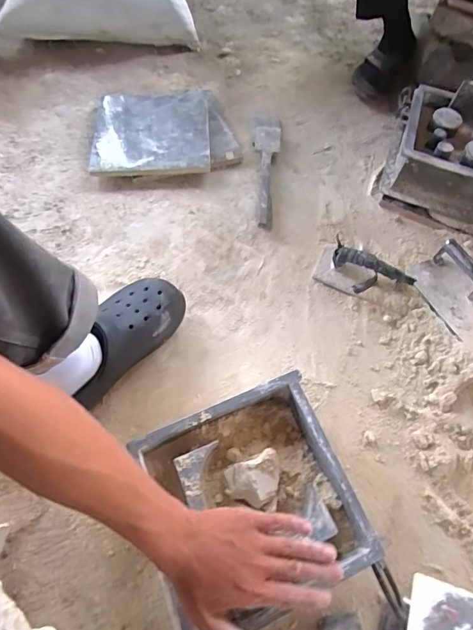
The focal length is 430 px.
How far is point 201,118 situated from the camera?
0.951 m

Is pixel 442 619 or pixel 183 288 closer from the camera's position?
pixel 442 619

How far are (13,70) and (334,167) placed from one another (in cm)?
81.8

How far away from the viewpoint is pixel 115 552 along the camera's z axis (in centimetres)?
61.1

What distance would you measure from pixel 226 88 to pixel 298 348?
71.5 centimetres

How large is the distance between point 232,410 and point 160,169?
1.807 ft

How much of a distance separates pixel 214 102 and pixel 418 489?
2.985 ft

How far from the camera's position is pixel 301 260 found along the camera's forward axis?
834 mm

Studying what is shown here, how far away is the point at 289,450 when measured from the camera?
0.585m

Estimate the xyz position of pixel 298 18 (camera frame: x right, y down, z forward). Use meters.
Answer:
(0.187, -0.895, 1.222)

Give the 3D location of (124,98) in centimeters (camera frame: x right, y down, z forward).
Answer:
(-26.2, -50.9, 96.5)

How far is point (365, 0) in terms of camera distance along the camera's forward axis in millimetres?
1028

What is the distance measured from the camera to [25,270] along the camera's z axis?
0.418 metres

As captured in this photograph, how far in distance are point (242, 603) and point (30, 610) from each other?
32.5 centimetres

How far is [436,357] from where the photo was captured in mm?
739

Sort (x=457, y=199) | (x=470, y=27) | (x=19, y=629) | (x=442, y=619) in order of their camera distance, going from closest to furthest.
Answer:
(x=442, y=619), (x=19, y=629), (x=457, y=199), (x=470, y=27)

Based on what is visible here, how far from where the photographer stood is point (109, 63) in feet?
3.430

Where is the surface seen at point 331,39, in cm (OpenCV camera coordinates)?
(27.4, -79.7, 118.1)

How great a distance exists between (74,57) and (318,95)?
63.1 cm

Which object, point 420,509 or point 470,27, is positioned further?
point 470,27

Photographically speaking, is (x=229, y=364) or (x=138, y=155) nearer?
(x=229, y=364)

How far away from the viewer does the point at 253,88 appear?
1059 mm

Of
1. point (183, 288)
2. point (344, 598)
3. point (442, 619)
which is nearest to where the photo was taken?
point (442, 619)
